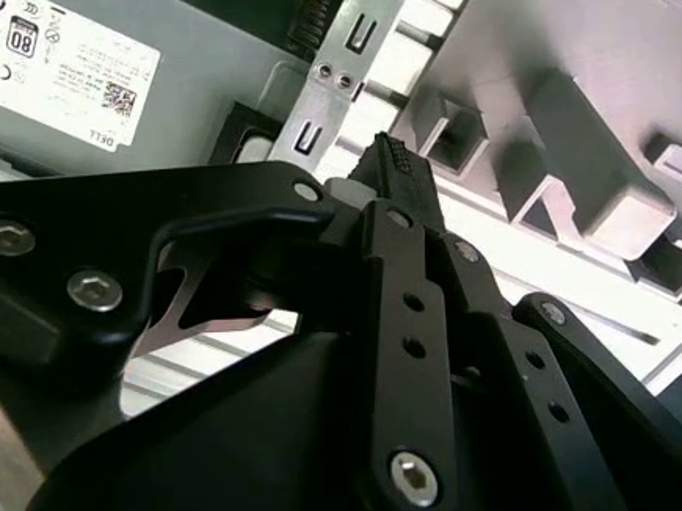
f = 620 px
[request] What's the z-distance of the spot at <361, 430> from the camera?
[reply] 2.8 inches
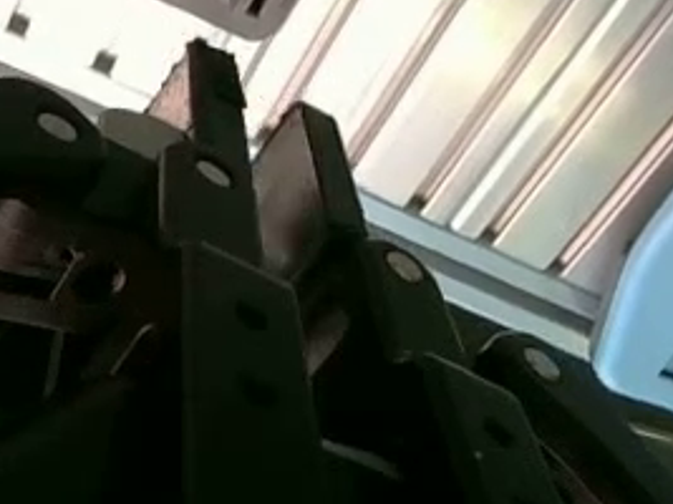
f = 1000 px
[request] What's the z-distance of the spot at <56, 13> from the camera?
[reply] 15.9 inches
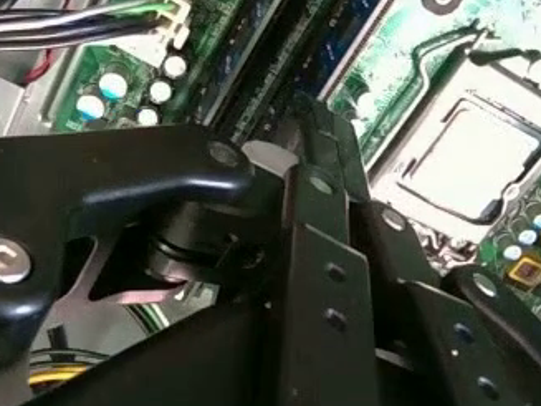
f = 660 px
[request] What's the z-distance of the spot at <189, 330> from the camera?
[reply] 3.3 inches
